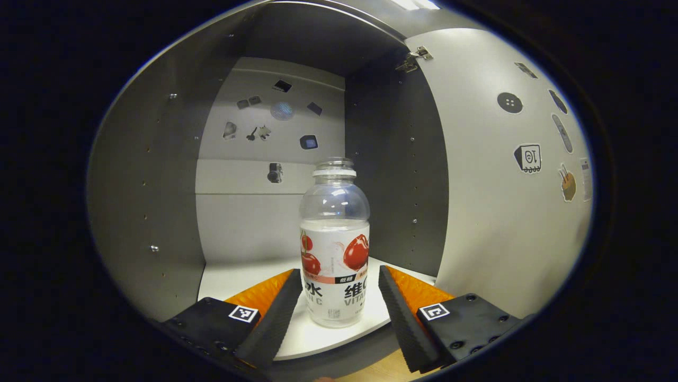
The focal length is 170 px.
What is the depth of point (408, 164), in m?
0.281
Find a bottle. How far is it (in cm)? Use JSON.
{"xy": [332, 304], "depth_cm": 12.4}
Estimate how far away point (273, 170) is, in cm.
31.5
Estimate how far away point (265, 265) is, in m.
0.293
